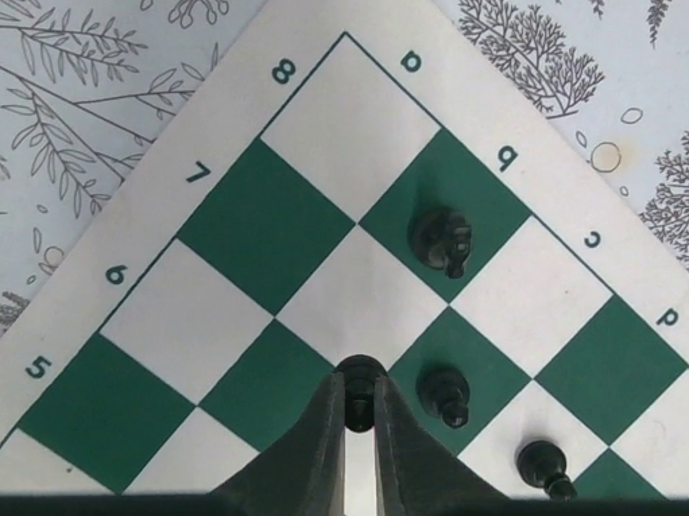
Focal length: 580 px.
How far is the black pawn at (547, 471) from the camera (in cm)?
18.5
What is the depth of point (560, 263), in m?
0.176
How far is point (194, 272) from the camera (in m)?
0.168
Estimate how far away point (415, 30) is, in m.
0.158
